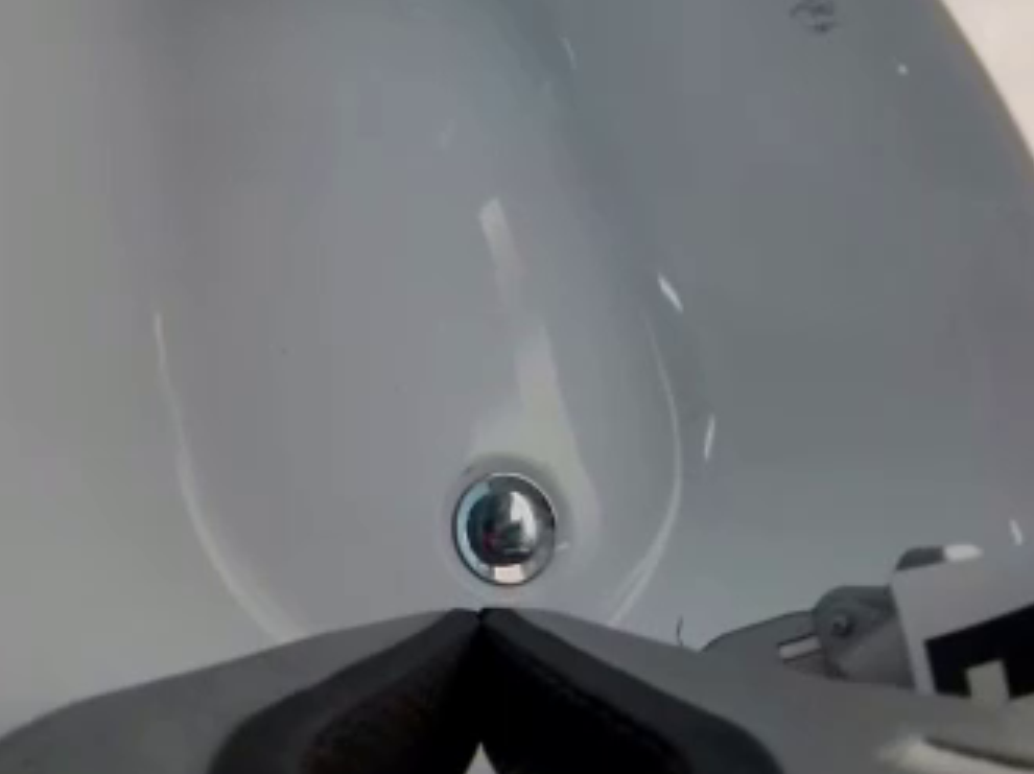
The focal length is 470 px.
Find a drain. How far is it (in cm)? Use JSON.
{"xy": [502, 524], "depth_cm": 28.4}
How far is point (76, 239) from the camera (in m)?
0.203
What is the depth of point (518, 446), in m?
0.301
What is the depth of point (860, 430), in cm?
27.0
